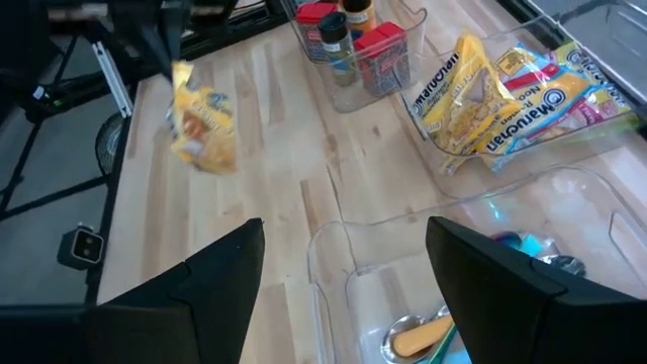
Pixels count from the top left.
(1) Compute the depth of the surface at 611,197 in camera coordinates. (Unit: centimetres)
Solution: I'd estimate 35.0 centimetres.
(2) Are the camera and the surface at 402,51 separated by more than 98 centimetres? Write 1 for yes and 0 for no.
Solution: 0
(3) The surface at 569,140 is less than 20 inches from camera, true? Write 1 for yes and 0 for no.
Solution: 1
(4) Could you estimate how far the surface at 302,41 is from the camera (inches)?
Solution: That's 25.2 inches.
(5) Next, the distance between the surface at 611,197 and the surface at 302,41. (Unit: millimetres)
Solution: Around 535 millimetres, point to point.
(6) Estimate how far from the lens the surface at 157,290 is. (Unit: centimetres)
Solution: About 6.2 centimetres.
